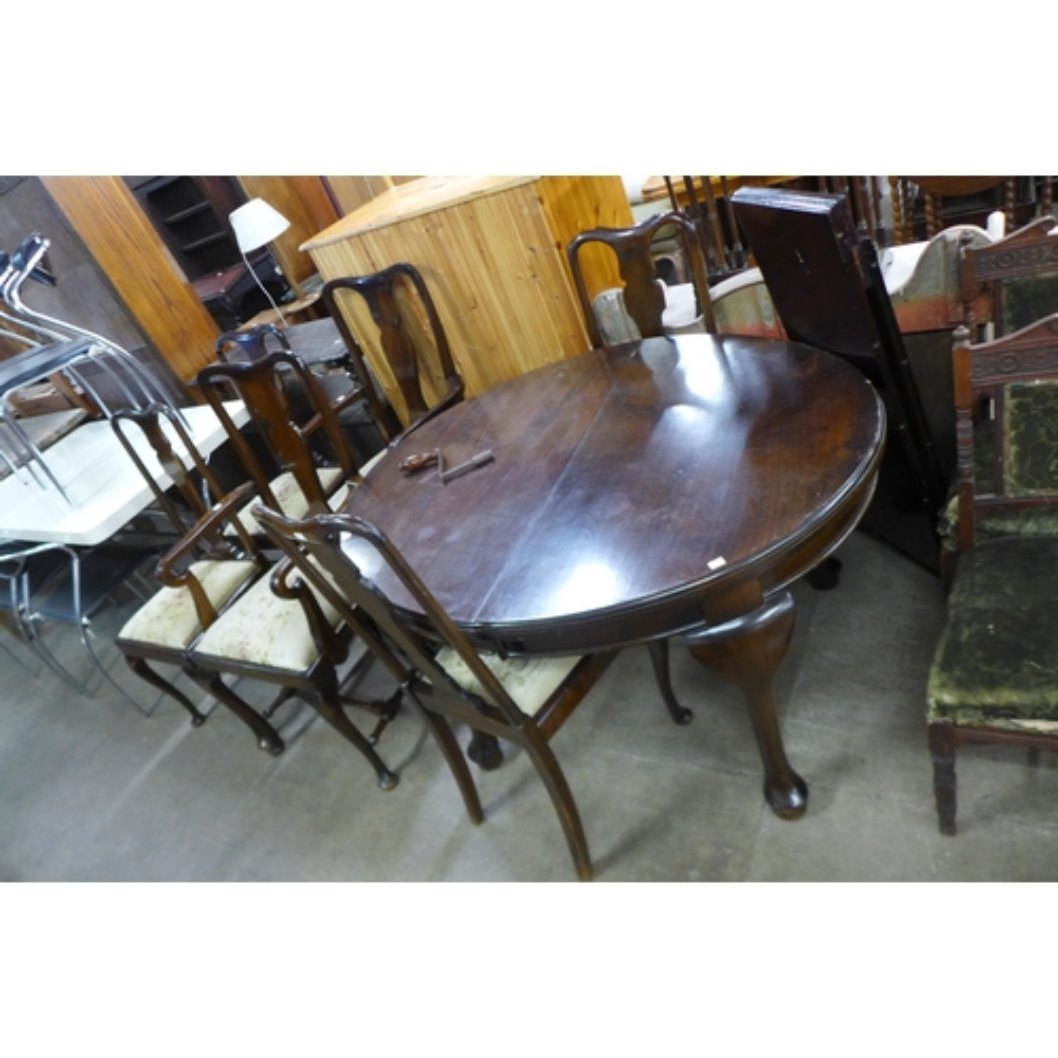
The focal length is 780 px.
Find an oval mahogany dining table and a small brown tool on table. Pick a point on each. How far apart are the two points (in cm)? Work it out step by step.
Oval mahogany dining table: pixel (642, 508), depth ~ 148.8 cm
Small brown tool on table: pixel (439, 464), depth ~ 186.6 cm
Difference across the image ~ 44.4 cm
Depth difference = 186.6 - 148.8 = 37.8 cm
Straight-line distance = sqrt(difference across the image**2 + depth difference**2) = sqrt(44.4**2 + 37.8**2) = 58.3 cm
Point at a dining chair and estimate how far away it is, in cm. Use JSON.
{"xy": [447, 661], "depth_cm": 167.8}
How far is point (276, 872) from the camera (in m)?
2.005
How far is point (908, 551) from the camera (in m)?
2.067
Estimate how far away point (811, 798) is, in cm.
170.5
